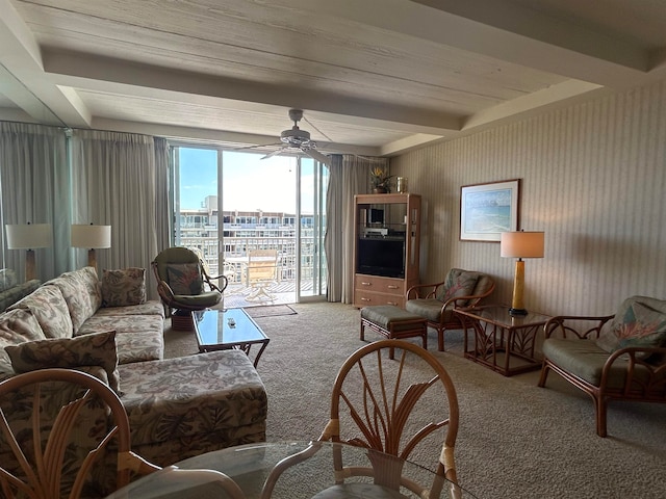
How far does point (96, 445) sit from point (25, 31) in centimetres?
260

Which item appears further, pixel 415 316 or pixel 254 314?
pixel 254 314

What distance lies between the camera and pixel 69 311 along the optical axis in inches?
119

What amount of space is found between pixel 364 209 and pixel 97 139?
12.5ft

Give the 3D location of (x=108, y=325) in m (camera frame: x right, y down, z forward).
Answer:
(-2.00, 0.68, 3.29)

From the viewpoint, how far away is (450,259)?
16.8 ft

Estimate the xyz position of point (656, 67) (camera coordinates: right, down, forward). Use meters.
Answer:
(2.28, -1.29, 2.60)

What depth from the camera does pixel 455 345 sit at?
13.7ft

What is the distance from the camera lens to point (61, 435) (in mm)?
1116

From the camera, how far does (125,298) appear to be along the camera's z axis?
4082 millimetres

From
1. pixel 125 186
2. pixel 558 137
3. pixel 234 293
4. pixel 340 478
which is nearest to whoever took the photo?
pixel 340 478

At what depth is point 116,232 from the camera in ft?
15.9

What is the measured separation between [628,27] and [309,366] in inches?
136

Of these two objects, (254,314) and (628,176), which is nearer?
(628,176)

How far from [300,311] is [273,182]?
7.32 ft

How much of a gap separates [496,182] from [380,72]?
2.05 meters

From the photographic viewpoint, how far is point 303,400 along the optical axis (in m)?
2.77

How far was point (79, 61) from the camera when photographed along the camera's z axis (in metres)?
2.87

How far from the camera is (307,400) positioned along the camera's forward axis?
277 centimetres

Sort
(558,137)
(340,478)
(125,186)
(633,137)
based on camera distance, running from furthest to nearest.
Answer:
(125,186), (558,137), (633,137), (340,478)

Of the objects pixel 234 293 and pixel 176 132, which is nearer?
pixel 176 132

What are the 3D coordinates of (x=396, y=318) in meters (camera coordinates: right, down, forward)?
(0.65, 0.71, 3.77)

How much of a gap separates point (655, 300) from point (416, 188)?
3.49 m
